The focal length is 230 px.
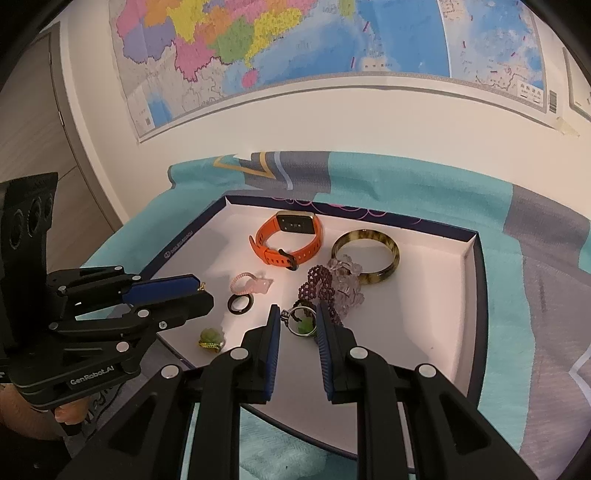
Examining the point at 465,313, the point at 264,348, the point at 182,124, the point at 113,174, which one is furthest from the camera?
the point at 113,174

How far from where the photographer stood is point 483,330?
99 mm

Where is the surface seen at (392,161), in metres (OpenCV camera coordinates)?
(0.122, -0.120, 0.252)

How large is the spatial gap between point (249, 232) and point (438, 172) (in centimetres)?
24.3

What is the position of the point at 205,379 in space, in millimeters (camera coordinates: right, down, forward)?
(-31, 42, 64)

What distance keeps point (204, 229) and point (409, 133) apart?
0.935ft

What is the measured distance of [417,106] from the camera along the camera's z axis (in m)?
0.196

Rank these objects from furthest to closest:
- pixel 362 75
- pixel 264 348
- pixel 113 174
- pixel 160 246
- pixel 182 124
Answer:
pixel 113 174
pixel 182 124
pixel 160 246
pixel 362 75
pixel 264 348

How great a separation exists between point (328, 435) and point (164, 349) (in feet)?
0.507

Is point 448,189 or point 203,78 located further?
point 203,78

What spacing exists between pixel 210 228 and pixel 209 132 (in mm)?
244

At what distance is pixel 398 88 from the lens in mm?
192

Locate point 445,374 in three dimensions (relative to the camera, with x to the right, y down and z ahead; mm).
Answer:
(99, 79, 111)

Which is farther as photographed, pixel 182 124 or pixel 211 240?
pixel 182 124

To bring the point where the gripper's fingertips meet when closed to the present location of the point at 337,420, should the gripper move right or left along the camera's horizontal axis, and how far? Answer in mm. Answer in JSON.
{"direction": "right", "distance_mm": 24}

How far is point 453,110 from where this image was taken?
0.173 meters

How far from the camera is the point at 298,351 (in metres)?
0.149

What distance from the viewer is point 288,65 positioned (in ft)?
0.751

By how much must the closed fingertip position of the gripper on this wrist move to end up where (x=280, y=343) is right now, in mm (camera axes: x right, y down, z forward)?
(-13, 28, 27)

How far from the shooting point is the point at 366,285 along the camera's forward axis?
17.8 centimetres

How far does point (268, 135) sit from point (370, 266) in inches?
10.61

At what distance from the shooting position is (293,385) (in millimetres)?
132

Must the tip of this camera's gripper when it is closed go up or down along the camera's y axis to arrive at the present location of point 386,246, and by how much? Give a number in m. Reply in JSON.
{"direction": "up", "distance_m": 0.045}

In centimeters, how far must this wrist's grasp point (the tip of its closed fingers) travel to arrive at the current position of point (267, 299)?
6.4

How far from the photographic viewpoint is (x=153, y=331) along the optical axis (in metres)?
0.104

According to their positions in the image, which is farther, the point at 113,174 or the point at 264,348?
the point at 113,174

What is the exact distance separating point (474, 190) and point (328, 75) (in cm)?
23.1
